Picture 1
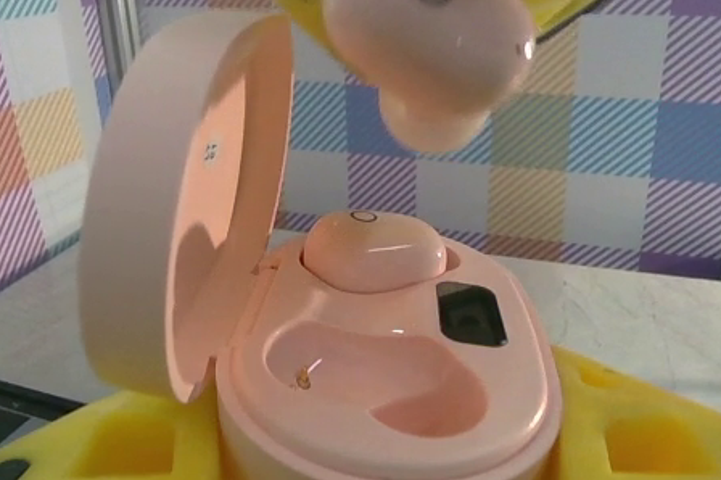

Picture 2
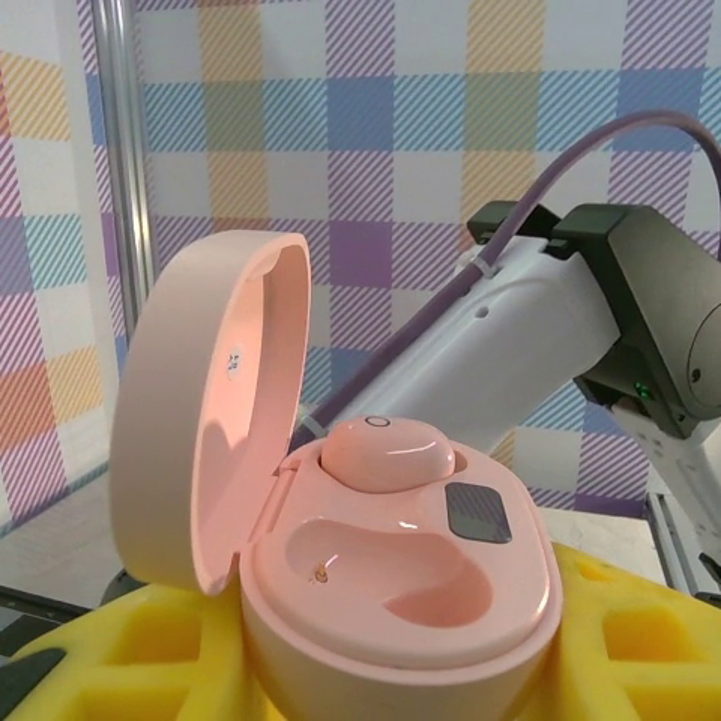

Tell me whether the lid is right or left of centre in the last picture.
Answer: left
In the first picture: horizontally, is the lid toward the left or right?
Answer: left
